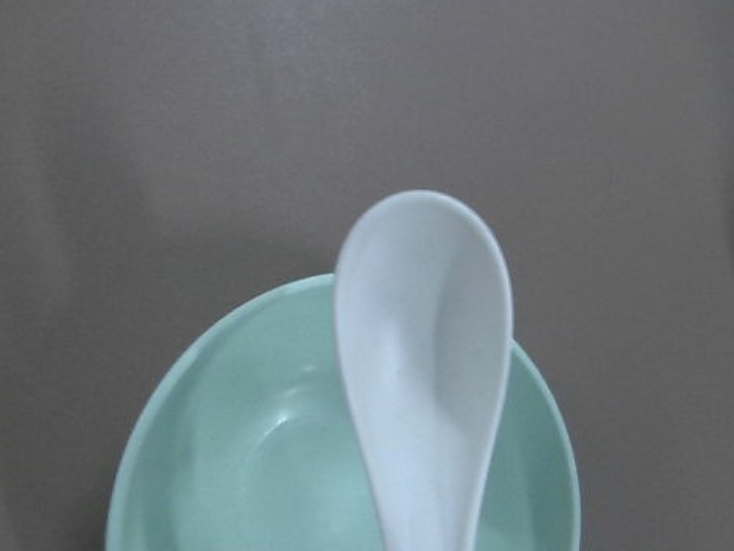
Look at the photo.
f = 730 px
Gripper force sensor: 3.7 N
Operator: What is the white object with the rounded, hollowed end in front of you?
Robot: A white spoon
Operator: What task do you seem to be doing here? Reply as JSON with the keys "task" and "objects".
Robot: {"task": "probably placing the spoon in the bowl or taking it out", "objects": ["white spoon", "green bowl"]}
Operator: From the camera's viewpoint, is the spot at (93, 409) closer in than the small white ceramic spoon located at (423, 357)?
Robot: No.
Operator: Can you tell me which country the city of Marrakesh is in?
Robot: Marrakesh is in Morocco.
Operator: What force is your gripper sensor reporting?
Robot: Your gripper force sensor reads 3.7 N.
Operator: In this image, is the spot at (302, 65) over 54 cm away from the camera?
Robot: No.
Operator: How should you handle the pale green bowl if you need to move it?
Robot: Grip it gently by the rim and keep it level so that it doesn't tip or slip.
